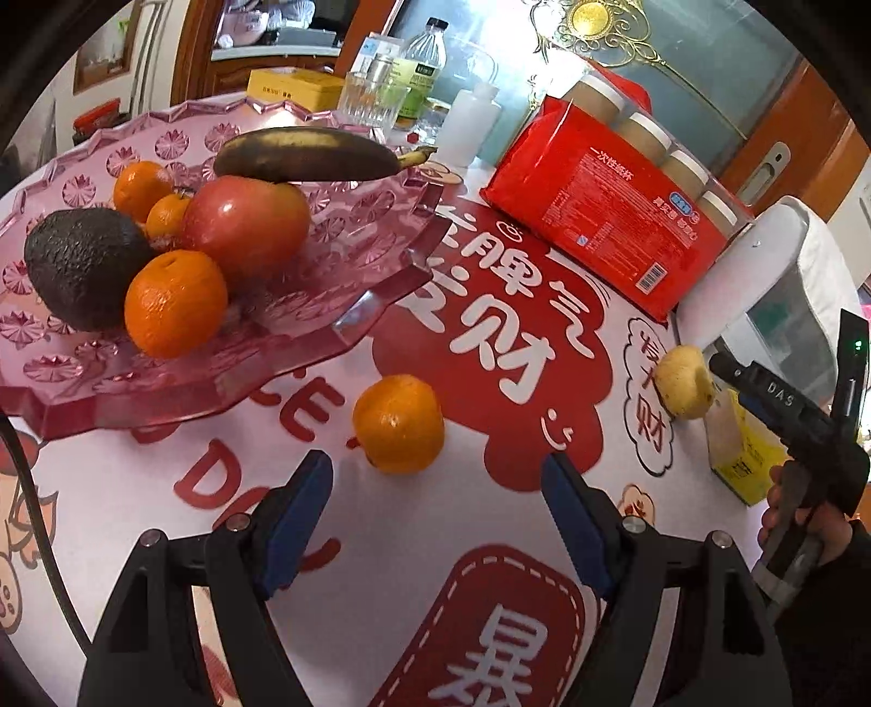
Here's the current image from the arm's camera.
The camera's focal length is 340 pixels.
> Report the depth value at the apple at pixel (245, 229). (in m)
0.115 m.
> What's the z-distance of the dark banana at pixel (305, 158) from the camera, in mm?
121 mm.
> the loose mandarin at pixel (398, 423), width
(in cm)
3.6 cm.
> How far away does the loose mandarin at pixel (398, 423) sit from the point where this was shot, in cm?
12.2 cm.
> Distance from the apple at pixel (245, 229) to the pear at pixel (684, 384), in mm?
335 mm.
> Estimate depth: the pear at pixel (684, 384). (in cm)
23.9 cm.
